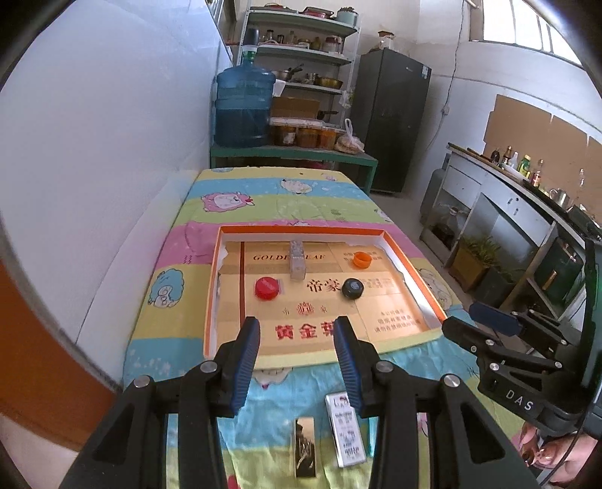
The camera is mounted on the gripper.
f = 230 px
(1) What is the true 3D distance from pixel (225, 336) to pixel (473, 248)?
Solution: ~1.429 m
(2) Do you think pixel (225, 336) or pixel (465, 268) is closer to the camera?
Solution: Pixel (225, 336)
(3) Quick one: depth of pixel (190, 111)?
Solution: ~0.471 m
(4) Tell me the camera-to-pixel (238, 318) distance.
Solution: ~0.262 m
